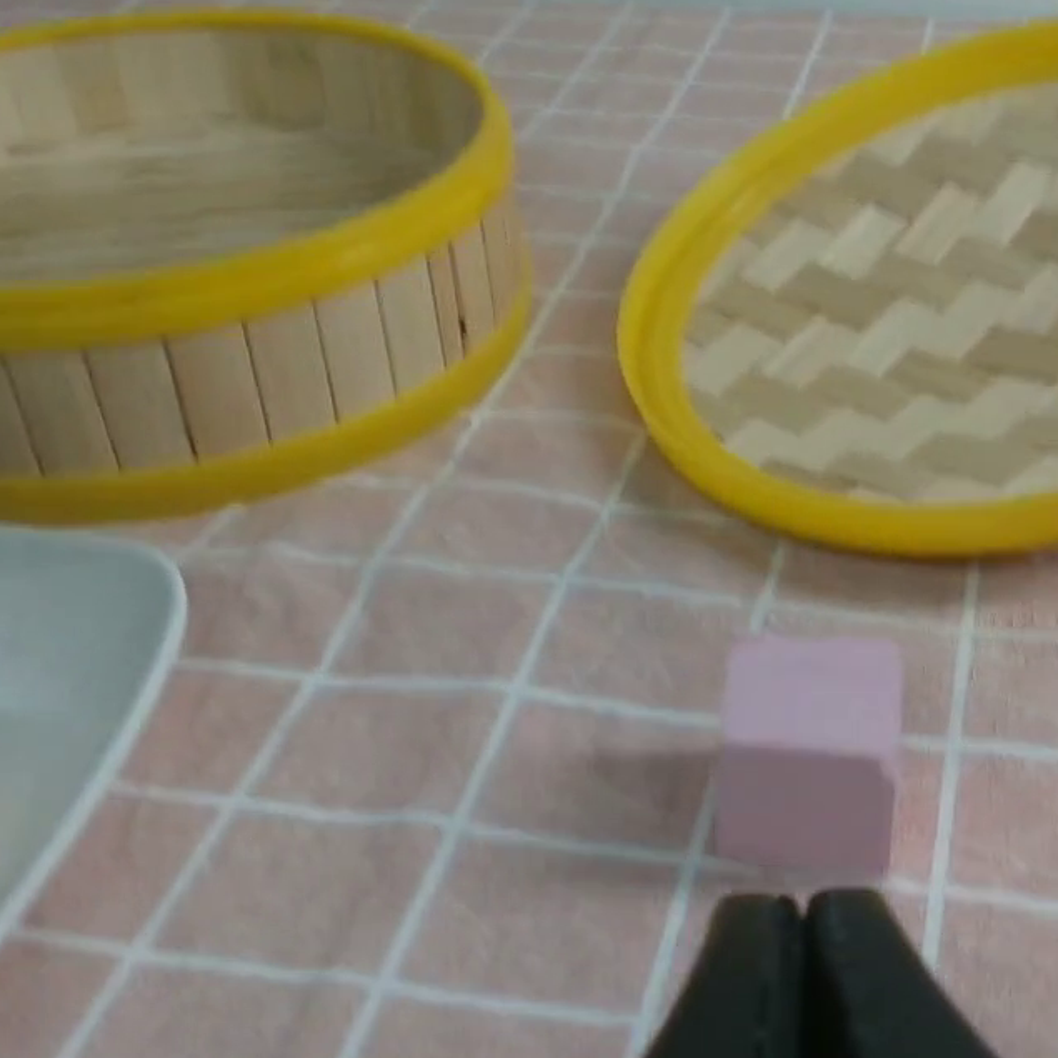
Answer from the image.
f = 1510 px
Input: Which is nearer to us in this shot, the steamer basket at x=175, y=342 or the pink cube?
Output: The pink cube.
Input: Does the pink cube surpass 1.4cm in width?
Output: Yes.
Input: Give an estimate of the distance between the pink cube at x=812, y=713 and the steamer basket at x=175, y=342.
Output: ~19.6cm.
